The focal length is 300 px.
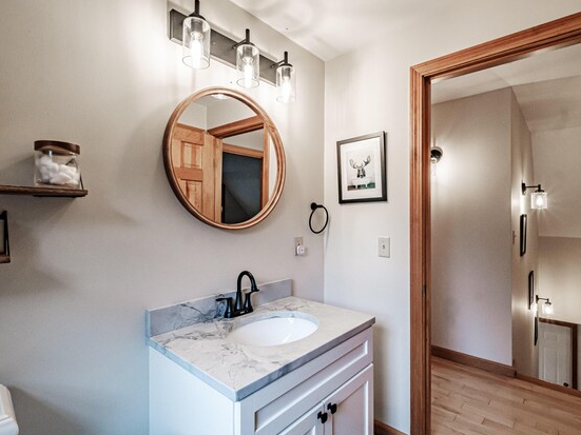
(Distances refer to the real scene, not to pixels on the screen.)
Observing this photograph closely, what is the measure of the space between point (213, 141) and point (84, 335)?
3.07 ft

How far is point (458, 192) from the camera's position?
2870 millimetres

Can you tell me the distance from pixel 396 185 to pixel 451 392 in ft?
5.78

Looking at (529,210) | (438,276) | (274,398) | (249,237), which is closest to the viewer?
(274,398)

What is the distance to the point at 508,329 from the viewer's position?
255cm

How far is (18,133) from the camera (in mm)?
983

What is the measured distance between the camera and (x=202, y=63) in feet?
4.25

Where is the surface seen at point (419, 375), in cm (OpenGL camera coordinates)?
(70, -85, -162)

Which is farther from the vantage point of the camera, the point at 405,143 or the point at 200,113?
the point at 405,143

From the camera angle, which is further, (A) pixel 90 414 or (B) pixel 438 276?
(B) pixel 438 276

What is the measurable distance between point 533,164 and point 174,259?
4842 millimetres

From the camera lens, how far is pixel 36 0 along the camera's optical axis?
1.02 meters

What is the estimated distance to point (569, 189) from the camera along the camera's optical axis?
3.89 metres

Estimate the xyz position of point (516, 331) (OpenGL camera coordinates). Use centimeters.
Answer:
(207, -104, -271)

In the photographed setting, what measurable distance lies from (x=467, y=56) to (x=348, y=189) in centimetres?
92

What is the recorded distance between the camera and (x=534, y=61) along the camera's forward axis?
214 centimetres

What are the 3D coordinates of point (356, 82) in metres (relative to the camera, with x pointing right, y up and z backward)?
(0.42, 0.85, -1.91)

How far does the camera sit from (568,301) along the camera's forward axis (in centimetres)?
416

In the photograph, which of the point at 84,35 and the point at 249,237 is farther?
the point at 249,237

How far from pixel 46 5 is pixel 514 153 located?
10.8 ft

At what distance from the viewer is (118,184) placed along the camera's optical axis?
1.18 m

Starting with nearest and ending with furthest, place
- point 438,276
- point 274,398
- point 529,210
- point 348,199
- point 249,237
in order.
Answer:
point 274,398
point 249,237
point 348,199
point 438,276
point 529,210

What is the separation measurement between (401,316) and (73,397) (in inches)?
59.4
